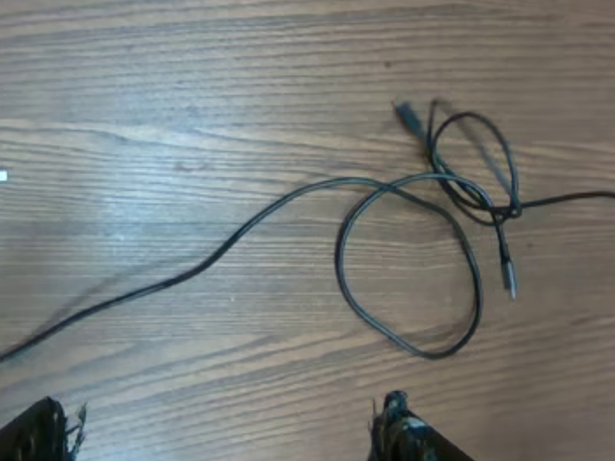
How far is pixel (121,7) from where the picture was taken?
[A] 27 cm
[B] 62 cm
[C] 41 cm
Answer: C
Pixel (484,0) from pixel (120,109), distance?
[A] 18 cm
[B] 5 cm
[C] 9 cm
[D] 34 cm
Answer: D
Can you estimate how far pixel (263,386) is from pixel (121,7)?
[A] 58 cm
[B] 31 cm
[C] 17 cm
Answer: B
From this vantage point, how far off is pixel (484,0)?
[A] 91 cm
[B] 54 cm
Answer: B
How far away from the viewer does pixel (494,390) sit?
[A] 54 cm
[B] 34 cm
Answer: A
